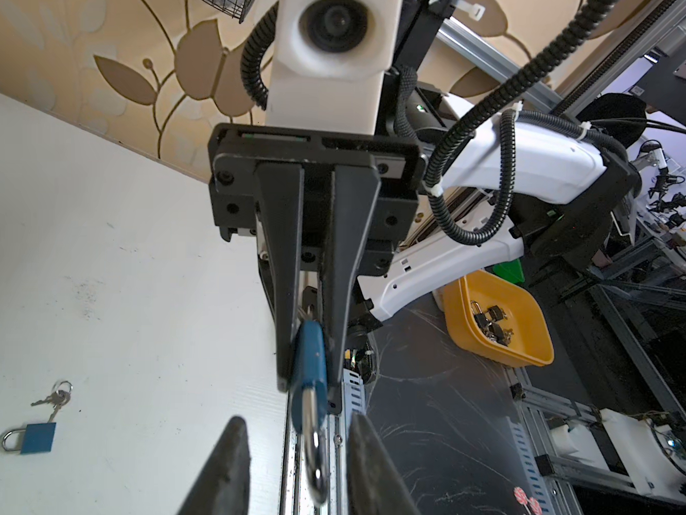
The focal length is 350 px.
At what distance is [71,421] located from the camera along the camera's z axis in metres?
0.34

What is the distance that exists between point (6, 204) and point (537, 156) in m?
0.63

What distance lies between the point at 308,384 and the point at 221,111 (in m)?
0.63

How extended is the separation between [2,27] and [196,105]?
32.6cm

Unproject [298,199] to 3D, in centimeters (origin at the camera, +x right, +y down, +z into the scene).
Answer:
(-1.8, -2.2, 13.4)

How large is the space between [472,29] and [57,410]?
72.8cm

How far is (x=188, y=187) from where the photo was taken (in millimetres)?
605

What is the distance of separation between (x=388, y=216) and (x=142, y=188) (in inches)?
21.00

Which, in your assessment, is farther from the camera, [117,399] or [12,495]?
[117,399]

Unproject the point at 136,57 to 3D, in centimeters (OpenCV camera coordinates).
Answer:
(-35.9, -32.4, 54.1)

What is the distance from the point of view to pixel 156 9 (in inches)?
19.52

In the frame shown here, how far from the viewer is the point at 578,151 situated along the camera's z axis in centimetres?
34.6

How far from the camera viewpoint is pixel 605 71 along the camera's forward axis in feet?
1.89

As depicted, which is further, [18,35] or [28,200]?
[18,35]

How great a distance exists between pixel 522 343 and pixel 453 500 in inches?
16.32

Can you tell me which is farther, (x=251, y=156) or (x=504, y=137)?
(x=504, y=137)

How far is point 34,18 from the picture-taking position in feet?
1.60

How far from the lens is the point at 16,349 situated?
0.34m

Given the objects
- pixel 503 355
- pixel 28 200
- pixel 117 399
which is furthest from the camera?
pixel 503 355

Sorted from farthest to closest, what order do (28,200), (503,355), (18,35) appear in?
(503,355) → (18,35) → (28,200)

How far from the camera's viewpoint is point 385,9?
94 mm

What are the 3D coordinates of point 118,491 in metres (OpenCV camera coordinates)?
(-0.228, 0.221, 0.333)

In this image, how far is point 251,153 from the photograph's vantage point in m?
0.14
